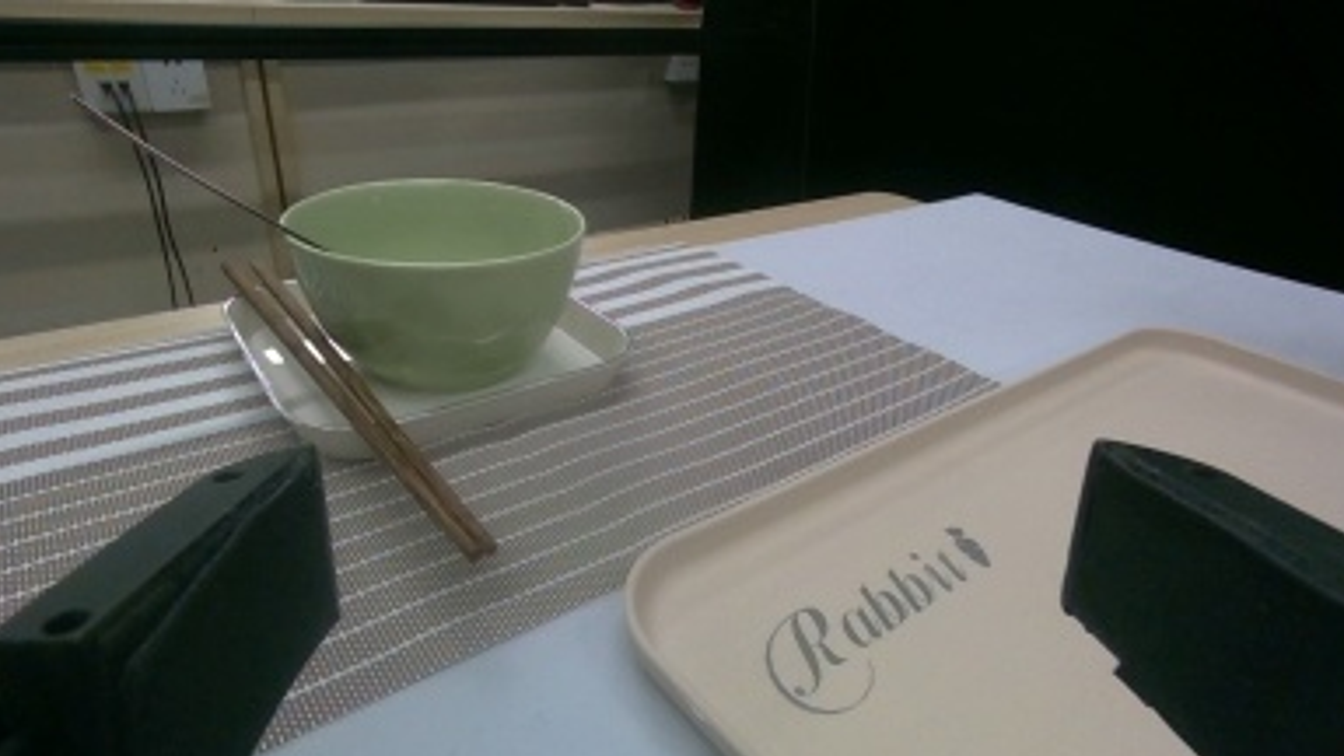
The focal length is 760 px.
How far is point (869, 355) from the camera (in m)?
0.39
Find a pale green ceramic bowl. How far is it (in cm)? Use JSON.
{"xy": [435, 285], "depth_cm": 26.9}
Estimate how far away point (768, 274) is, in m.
0.48
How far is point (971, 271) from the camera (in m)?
0.51
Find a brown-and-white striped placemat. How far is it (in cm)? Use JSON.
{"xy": [33, 456], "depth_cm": 27.1}
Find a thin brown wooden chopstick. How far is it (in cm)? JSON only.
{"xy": [351, 404], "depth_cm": 27.8}
